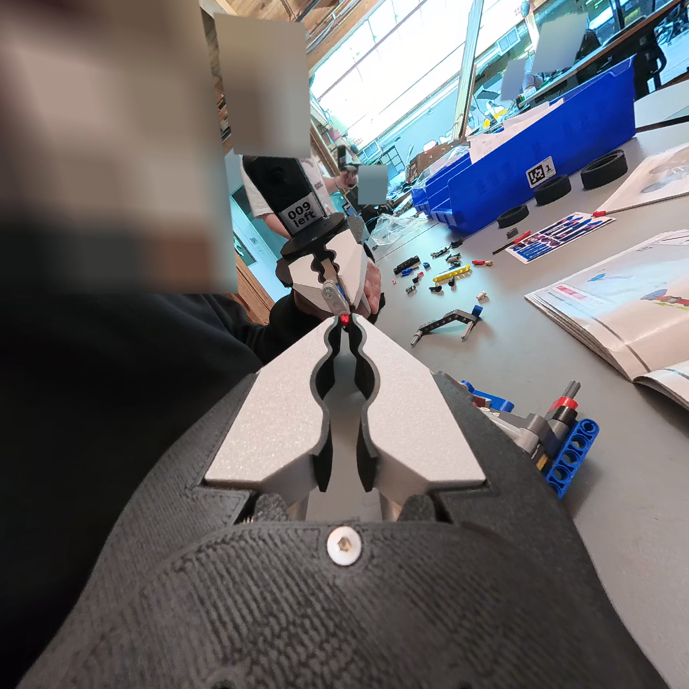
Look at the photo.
- distance camera to point (388, 313): 443mm
- point (628, 567) camera range: 101mm
- point (200, 346) z distance from camera: 295mm
- point (592, 169) depth from viewpoint: 389mm
- distance from camera to point (425, 22): 4574mm
- depth to point (399, 62): 4887mm
